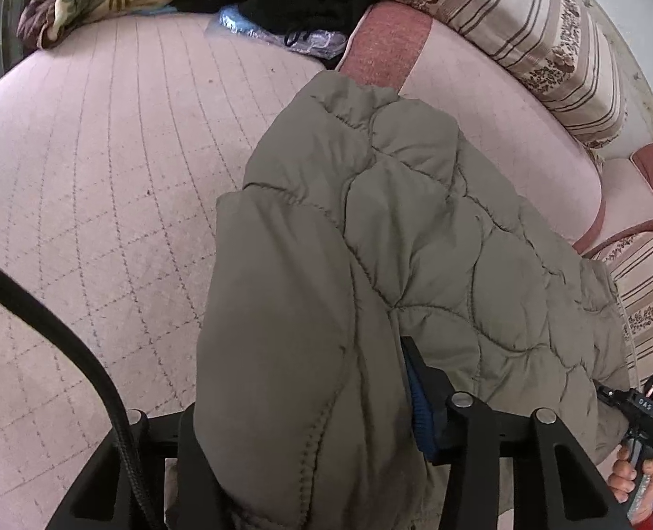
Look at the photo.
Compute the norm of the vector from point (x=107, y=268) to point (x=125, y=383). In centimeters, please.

7.7

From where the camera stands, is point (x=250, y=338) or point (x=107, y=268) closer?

point (x=250, y=338)

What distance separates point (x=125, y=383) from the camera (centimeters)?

13.2

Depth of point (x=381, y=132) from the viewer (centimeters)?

17.9

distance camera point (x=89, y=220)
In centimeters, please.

16.4

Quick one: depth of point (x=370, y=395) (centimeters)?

9.0

